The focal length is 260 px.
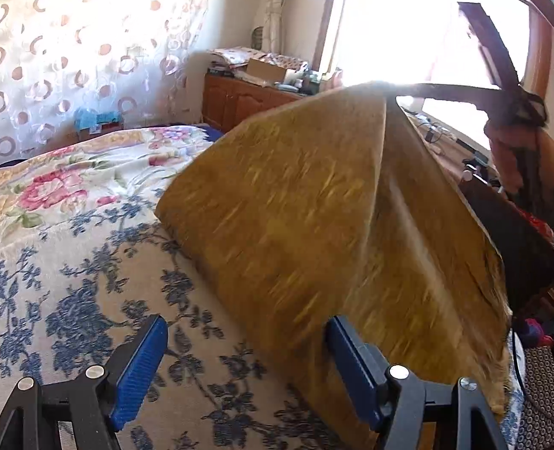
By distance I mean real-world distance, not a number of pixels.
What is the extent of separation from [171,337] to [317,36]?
2.041 metres

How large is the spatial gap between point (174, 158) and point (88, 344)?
92.2cm

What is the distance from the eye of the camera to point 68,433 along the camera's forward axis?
0.225ft

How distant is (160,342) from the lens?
93mm

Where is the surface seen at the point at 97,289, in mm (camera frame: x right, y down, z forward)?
(-123, 42, 147)

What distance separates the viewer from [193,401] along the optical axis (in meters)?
0.112

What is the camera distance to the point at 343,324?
3.97 inches

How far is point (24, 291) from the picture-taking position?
0.122m

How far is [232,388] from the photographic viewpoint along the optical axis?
0.407 ft

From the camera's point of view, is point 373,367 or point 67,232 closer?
point 373,367

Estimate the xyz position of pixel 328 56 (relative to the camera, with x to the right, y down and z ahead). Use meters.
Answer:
(0.405, -1.227, 1.602)

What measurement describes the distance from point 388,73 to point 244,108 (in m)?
1.013

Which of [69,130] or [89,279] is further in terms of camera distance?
[69,130]

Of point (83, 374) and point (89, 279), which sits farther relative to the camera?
point (89, 279)

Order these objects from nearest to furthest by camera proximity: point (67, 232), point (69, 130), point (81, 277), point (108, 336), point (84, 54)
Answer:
point (108, 336) < point (81, 277) < point (67, 232) < point (84, 54) < point (69, 130)

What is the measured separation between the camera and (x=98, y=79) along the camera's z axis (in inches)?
49.01

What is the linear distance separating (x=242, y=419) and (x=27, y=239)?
230mm

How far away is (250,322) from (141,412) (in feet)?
0.267

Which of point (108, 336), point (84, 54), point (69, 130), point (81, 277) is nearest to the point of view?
point (108, 336)

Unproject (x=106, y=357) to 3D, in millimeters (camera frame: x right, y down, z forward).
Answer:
(-97, 75, 114)

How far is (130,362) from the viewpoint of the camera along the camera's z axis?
0.067 meters

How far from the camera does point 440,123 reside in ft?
4.273

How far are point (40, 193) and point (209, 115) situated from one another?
5.129ft
